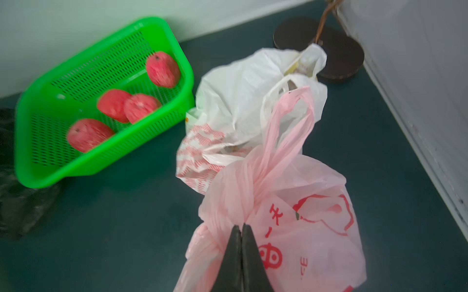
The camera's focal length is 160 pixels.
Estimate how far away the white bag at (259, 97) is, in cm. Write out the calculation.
Actual span: about 33.5 cm
Edges: (177, 151), (326, 55)
Span in pixels = sqrt((326 - 177)^2 + (151 - 55)^2) = 177 px
Distance from the camera = focal length * actual span / span in pixels = 160 * 33.5 / 177 = 30.3 cm
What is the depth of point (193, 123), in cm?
31.6
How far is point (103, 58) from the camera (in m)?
0.413
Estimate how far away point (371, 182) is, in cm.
29.8
